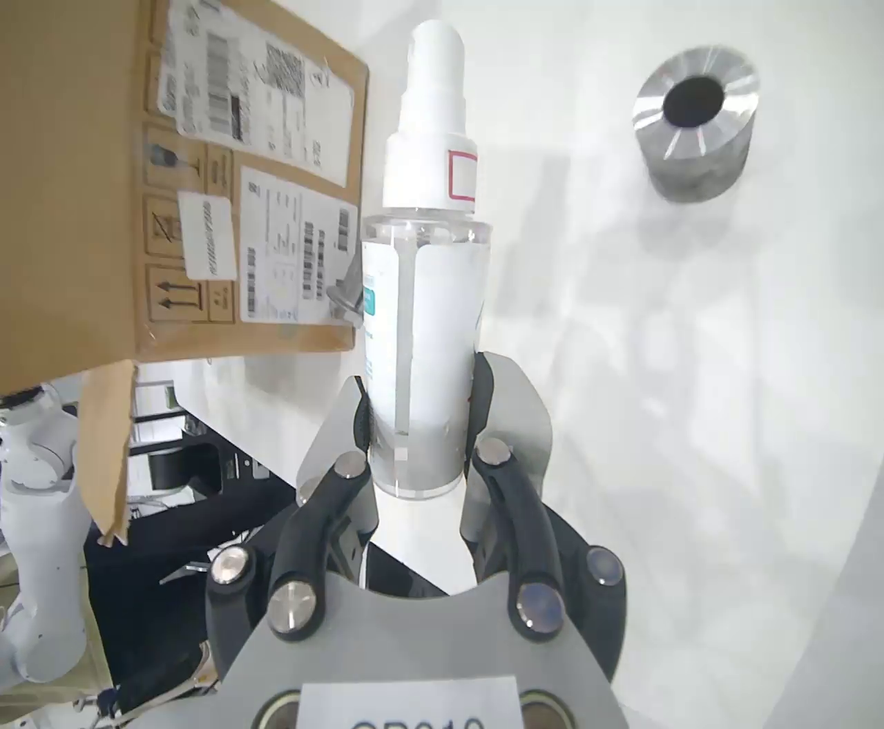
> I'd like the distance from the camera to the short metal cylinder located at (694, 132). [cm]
10.8 centimeters
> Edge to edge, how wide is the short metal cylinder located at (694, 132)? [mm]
39 millimeters
